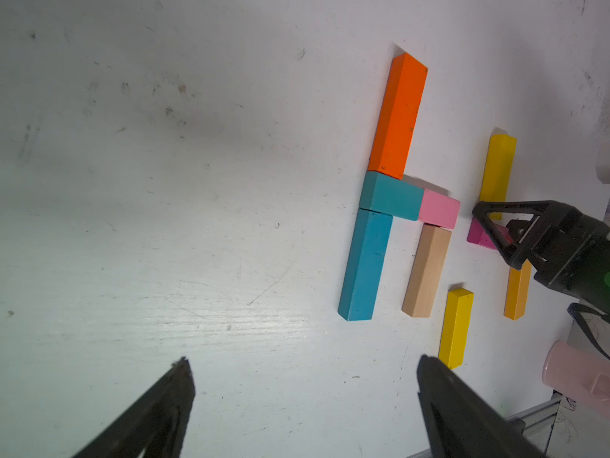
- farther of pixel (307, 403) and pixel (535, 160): pixel (535, 160)
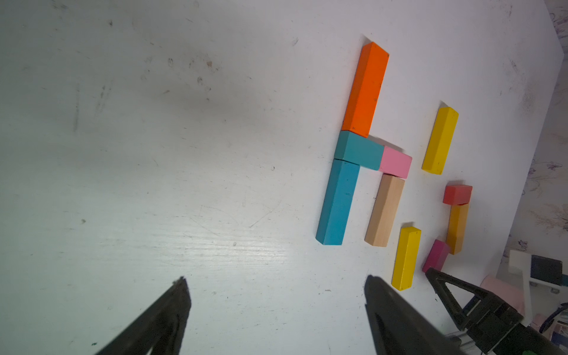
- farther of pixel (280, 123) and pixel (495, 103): pixel (495, 103)
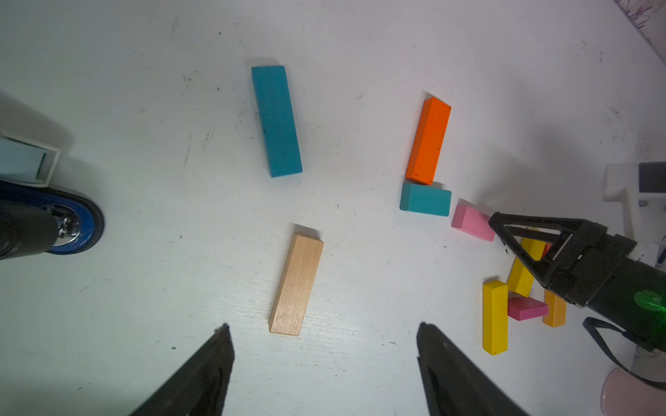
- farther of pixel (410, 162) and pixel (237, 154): pixel (410, 162)
